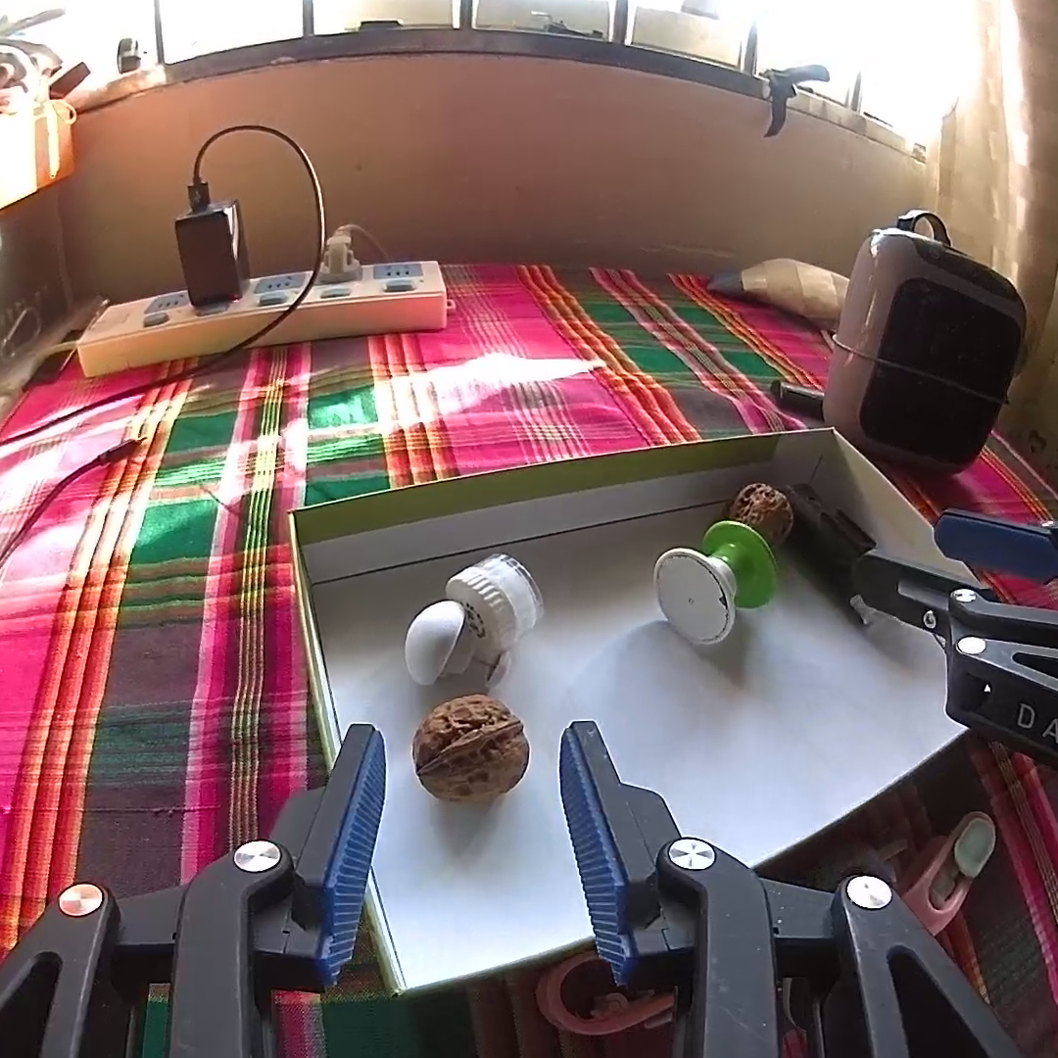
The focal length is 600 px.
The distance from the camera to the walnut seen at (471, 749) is 14.5 centimeters.
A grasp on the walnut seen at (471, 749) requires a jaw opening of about 2.9 centimeters.
